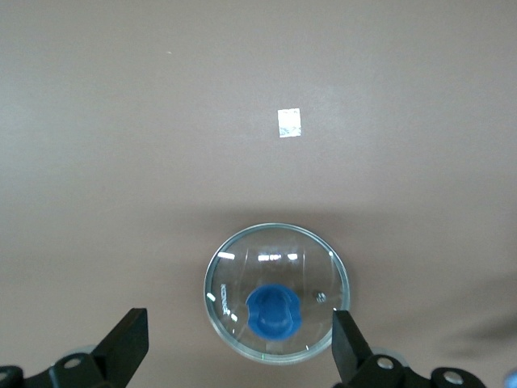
* **grip width for the blue knob at <273, 305>:** 5 centimetres
* **the blue knob at <273, 305> camera depth:** 33 centimetres
* **camera-to-lid at <257, 309> distance:** 33 centimetres
